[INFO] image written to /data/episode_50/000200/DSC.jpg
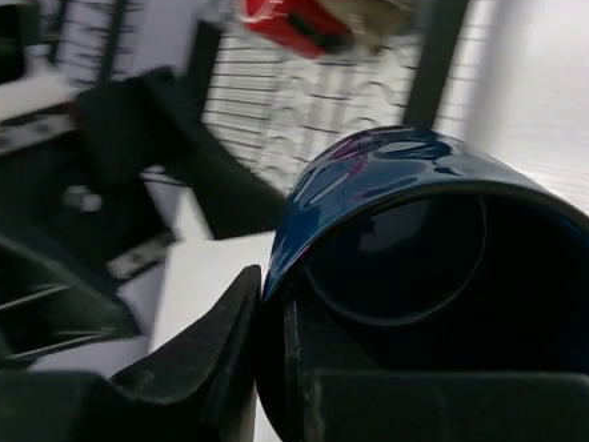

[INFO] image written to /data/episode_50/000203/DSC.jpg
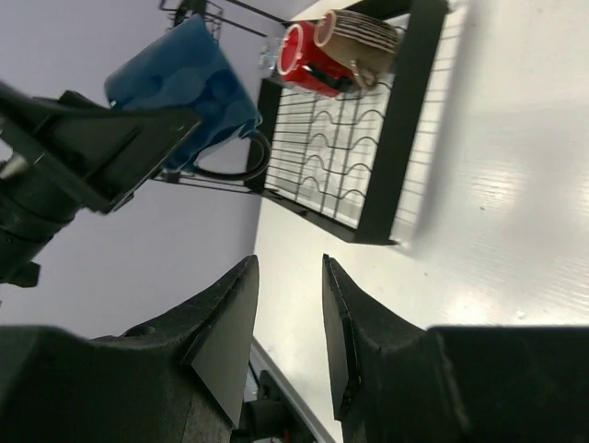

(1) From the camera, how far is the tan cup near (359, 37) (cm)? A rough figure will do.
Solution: Around 42 cm.
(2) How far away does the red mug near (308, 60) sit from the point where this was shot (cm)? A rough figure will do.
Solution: Around 48 cm.
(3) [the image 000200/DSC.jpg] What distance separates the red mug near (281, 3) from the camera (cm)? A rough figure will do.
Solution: Around 49 cm.
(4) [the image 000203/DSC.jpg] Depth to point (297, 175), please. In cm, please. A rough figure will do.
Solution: Around 65 cm.
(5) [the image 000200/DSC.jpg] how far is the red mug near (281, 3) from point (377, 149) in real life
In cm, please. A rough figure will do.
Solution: Around 38 cm.
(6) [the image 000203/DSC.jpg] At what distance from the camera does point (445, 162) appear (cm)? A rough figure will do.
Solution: Around 39 cm.
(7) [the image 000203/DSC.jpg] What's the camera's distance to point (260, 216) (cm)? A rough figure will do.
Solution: Around 83 cm.
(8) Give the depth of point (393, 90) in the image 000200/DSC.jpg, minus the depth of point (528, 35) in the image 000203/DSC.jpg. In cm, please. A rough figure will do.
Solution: 19 cm.
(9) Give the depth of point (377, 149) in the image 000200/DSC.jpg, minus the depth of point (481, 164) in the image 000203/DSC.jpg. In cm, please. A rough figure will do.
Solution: -20 cm.
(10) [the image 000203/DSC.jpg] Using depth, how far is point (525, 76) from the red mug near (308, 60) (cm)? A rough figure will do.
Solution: Around 26 cm.
